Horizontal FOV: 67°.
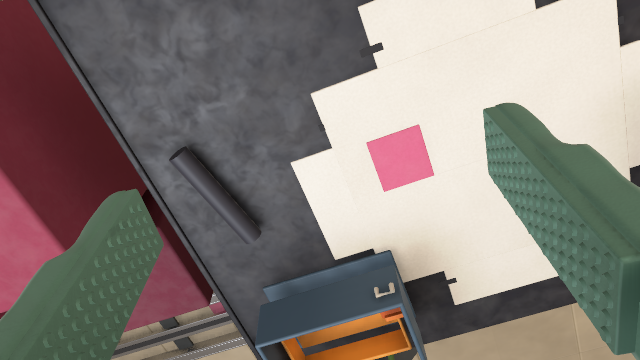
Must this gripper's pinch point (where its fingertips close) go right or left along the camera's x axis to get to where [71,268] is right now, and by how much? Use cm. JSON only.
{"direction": "left", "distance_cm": 5.6}

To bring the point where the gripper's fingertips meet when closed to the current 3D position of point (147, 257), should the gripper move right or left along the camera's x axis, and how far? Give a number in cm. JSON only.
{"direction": "left", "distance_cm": 4.9}

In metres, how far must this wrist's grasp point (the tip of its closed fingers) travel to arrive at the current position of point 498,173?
0.054

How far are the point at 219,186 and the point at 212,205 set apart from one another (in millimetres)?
35

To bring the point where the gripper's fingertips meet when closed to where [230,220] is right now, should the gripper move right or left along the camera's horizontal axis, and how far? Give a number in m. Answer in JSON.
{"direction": "left", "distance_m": 0.150}

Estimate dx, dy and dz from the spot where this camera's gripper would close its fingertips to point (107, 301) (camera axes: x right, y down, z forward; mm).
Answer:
(-50, 30, -27)

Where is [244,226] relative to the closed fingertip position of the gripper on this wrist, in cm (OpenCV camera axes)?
(-12.8, 8.0, 68.2)

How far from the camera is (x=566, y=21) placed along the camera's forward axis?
0.699 metres

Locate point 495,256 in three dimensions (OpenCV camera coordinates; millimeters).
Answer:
(330, 144, 904)

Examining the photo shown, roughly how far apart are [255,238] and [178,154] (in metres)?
0.197

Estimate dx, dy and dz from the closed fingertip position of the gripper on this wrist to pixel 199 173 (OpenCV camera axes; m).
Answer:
(-0.193, -0.011, 0.634)

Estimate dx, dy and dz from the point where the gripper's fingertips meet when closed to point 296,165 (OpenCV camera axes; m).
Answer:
(-0.037, -0.025, 0.660)

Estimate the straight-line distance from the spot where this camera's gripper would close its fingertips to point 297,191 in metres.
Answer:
0.690

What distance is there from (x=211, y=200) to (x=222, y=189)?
2.6 cm

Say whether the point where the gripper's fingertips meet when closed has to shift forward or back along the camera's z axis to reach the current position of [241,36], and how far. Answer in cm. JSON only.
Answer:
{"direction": "forward", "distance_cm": 56.1}

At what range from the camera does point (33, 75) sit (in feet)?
3.400

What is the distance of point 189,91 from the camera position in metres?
0.746

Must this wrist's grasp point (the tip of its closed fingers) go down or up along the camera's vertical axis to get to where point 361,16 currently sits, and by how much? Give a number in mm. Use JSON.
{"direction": "up", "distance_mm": 236}

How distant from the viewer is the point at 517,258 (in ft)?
2.976

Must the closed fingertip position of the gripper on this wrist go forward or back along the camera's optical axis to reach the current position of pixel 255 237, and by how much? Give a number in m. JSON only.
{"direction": "forward", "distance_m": 0.694}
